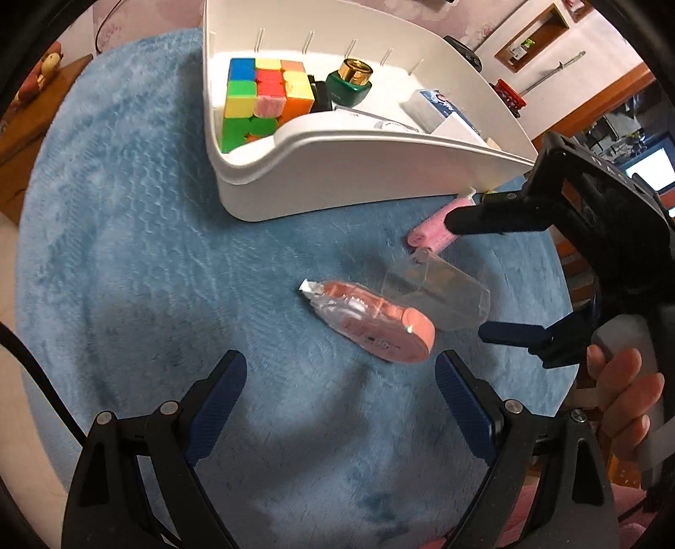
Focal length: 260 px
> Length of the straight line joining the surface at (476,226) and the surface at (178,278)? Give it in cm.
16.9 centimetres
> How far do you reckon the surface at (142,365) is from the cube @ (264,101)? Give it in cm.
17.4 centimetres
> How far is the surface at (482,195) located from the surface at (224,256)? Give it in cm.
28.5 centimetres
